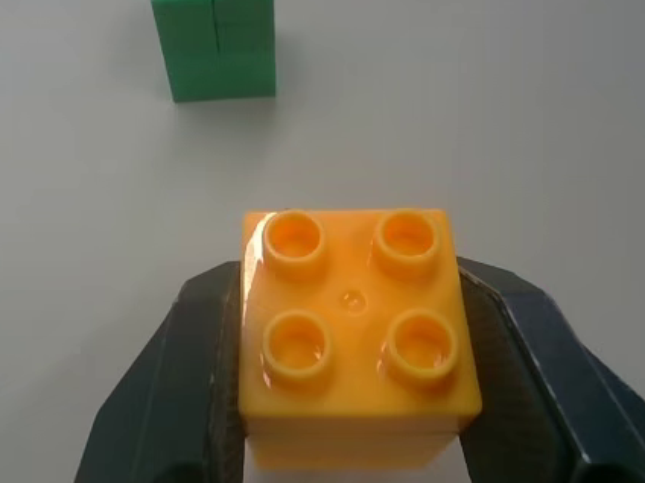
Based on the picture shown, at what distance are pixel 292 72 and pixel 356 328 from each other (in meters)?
0.108

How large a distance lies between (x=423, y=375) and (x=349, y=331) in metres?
0.012

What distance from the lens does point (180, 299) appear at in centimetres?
8.1

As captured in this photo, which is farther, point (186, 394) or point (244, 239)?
point (244, 239)

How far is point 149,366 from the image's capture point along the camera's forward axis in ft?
0.223

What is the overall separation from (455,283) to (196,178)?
0.285 feet

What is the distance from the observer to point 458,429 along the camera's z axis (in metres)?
0.083

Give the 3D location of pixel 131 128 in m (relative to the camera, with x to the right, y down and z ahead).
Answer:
(-0.052, -0.031, 0.161)

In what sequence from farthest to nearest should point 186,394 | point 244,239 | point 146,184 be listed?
point 146,184 → point 244,239 → point 186,394

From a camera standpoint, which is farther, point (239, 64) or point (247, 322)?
point (239, 64)

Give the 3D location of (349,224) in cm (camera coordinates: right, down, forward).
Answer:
(0.4, -0.3, 9.0)

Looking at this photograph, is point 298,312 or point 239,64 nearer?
point 298,312

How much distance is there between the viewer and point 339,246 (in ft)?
0.291

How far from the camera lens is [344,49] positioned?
0.175m

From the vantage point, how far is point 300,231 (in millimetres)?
88

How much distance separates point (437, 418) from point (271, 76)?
0.111 m

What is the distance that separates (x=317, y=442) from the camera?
0.282 ft

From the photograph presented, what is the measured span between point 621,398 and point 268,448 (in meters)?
0.048

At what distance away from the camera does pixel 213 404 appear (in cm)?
6.3

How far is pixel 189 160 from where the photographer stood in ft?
0.511

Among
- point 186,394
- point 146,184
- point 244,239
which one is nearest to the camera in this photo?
point 186,394

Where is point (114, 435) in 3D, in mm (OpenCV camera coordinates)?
(-22, 20, 61)

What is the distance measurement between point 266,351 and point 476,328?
2.9 centimetres
